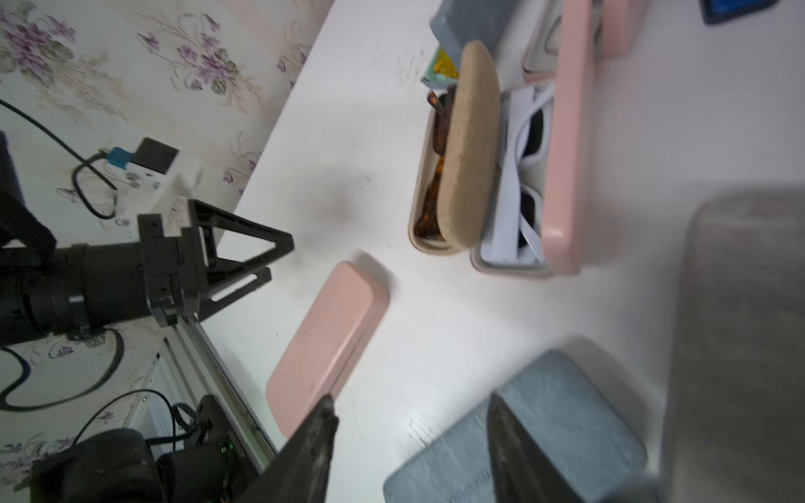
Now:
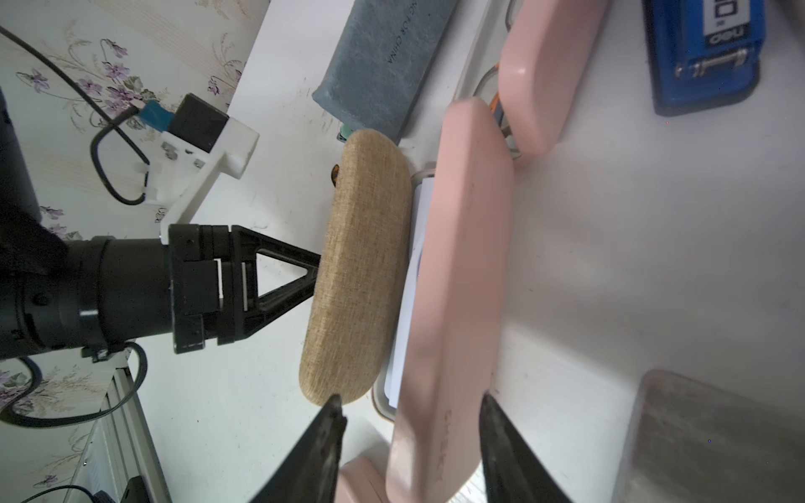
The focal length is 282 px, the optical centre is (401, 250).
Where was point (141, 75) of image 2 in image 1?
[227, 49]
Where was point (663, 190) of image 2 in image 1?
[716, 72]
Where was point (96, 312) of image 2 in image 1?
moved
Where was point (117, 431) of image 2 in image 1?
[180, 364]
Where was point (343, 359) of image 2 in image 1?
[467, 202]
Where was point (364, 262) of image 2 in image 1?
[481, 133]
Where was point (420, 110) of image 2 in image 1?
[499, 52]
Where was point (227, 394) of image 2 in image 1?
[309, 304]
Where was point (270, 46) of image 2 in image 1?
[340, 28]
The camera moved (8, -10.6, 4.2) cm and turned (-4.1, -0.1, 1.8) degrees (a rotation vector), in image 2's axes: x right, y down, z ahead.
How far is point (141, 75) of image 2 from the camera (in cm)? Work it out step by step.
Match in image 1: (227, 49)
Lens distortion: small, but non-square pixels can throw off triangulation
Depth ≈ 42.4 cm
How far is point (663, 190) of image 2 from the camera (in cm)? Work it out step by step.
Match in image 1: (716, 72)
Lens distortion: small, but non-square pixels can throw off triangulation
Depth ≈ 14.3 cm
